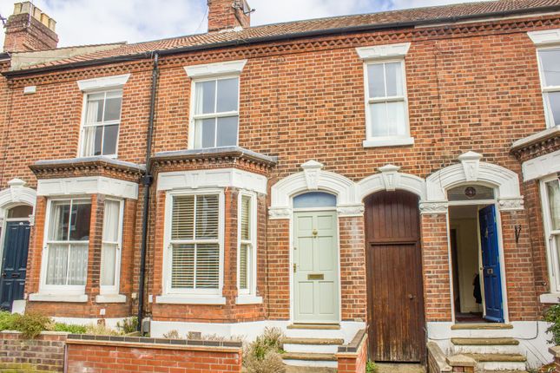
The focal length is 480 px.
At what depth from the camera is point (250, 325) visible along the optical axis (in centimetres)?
873

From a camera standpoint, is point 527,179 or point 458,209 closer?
point 527,179

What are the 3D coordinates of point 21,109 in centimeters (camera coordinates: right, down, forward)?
(-641, -190, 1180)

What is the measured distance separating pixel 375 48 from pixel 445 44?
1.40 m

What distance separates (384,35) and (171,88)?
189 inches

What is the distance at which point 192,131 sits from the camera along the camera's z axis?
10.6 m

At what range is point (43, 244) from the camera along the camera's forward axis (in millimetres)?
9570

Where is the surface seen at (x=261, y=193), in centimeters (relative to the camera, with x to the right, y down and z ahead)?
(-36, 13, 948)

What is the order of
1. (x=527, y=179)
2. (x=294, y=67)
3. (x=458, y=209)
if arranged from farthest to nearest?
(x=458, y=209), (x=294, y=67), (x=527, y=179)

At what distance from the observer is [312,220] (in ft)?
31.2

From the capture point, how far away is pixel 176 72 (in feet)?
35.8

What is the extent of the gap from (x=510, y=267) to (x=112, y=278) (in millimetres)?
7647

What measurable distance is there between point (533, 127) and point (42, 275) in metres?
9.92

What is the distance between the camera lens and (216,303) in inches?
333

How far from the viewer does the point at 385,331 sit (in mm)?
8867

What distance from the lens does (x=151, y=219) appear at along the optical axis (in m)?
10.1

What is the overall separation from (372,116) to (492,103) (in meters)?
2.28

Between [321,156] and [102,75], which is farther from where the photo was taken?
[102,75]

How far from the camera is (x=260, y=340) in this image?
339 inches

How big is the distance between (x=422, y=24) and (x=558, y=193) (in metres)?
4.18

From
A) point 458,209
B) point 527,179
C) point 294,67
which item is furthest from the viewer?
point 458,209

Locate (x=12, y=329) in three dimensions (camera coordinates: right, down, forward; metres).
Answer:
(-4.42, 2.36, 7.89)
